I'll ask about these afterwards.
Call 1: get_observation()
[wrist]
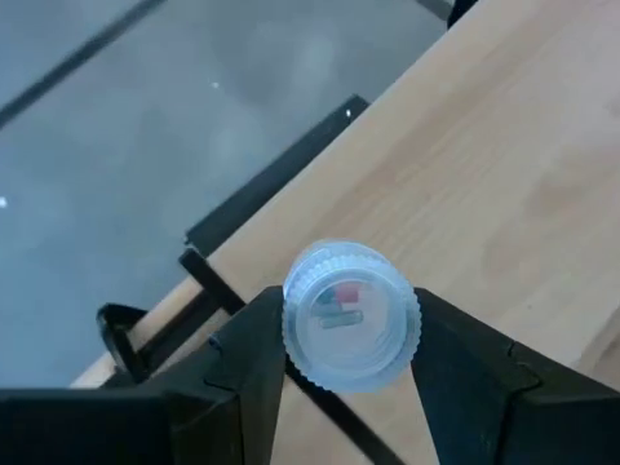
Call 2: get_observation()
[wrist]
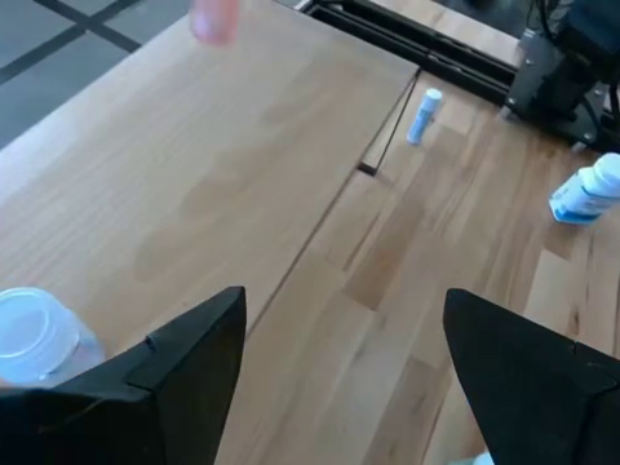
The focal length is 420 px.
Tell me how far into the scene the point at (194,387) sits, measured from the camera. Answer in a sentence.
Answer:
The depth is 7.0 cm.
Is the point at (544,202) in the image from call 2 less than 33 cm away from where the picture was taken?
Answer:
no
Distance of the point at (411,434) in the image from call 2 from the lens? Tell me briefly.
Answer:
Somewhere near 34.3 cm.
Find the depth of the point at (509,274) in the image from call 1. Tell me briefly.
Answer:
Approximately 24.5 cm.
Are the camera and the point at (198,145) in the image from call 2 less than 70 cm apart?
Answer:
yes
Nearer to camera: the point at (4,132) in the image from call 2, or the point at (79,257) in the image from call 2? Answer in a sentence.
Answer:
It looks like the point at (79,257) in the image from call 2 is nearer.
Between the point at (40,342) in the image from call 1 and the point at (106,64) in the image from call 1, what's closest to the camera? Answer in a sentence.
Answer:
That would be the point at (40,342) in the image from call 1.
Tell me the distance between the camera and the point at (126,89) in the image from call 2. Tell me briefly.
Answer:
Maybe 30.4 cm.
